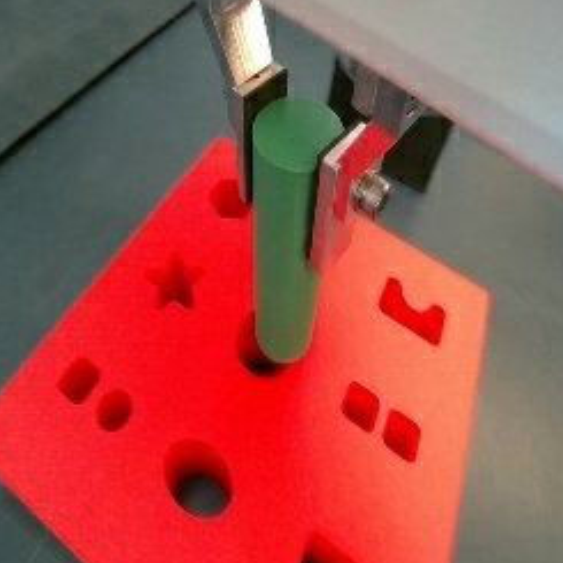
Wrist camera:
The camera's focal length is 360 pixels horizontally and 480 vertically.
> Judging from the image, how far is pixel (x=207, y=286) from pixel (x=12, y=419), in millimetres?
Best guess: 116 mm.
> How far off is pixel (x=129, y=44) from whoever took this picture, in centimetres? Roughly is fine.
43 cm.
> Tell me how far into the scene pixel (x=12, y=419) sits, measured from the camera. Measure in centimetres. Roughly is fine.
Somewhere near 18 cm.
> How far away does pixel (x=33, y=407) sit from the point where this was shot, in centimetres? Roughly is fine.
It's 18 cm away.
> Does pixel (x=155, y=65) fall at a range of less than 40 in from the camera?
Yes.
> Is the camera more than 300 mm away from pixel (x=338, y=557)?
No.
